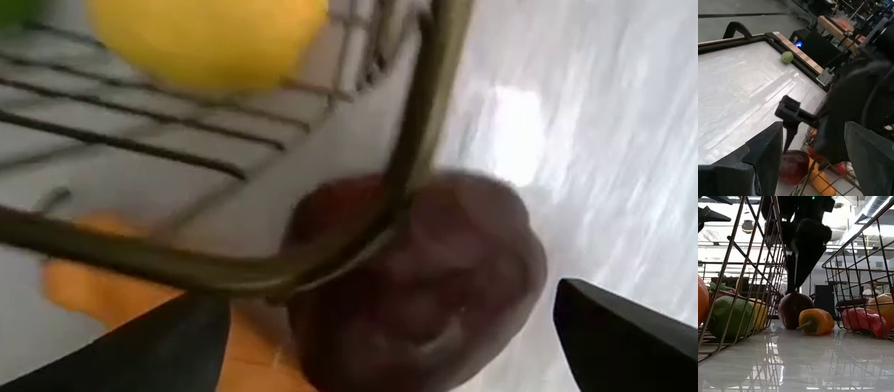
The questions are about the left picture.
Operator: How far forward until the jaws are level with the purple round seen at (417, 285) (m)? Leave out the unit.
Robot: 0.010
